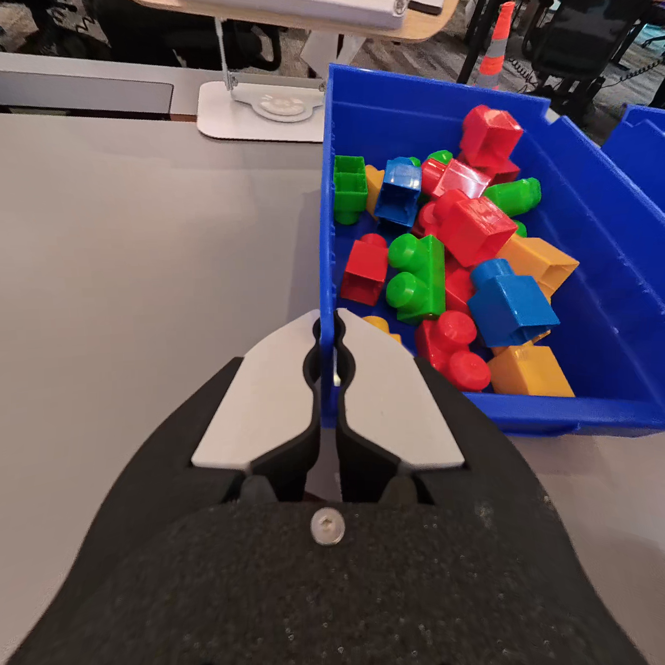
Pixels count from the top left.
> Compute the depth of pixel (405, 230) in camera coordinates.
Around 263 millimeters.
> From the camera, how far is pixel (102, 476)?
Around 153 millimeters.
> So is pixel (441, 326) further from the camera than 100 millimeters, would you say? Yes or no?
Yes.
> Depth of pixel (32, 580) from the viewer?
Around 129 millimeters.
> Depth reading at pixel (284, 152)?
Around 350 millimeters.
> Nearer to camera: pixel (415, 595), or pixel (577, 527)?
Pixel (415, 595).
